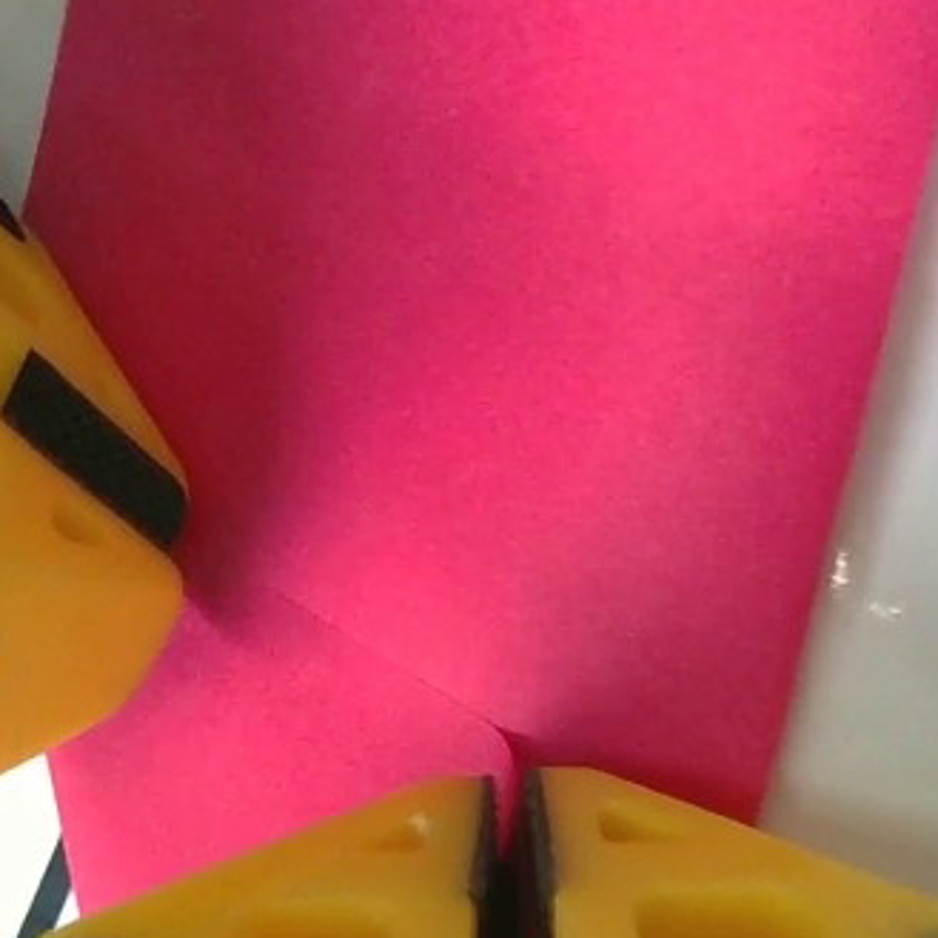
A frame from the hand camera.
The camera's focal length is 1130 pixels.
The gripper is lined up with the paper near (520, 206) once it moves 0.001 m to the right and 0.044 m up.
The along-axis distance from the fingertips to the paper near (520, 206) works out to 0.032 m.
